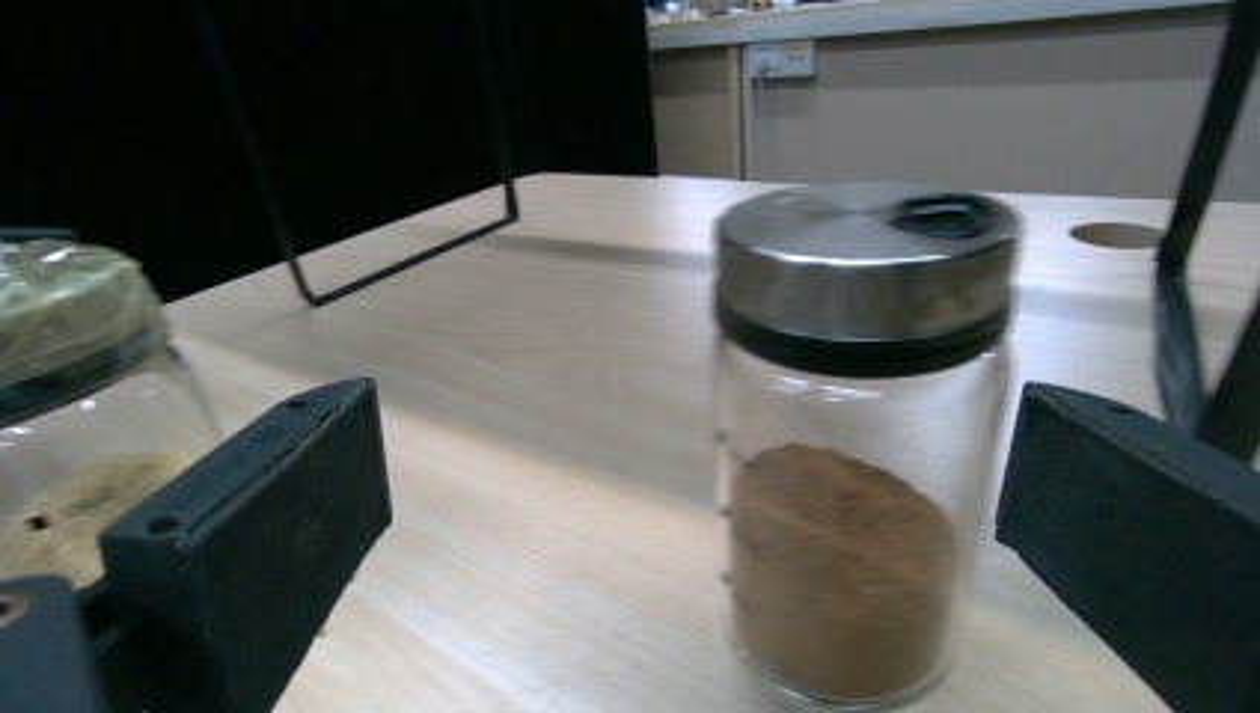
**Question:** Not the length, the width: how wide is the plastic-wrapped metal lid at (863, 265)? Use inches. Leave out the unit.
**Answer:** 1.9

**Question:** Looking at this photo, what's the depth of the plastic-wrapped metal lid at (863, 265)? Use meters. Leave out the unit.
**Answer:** 0.103

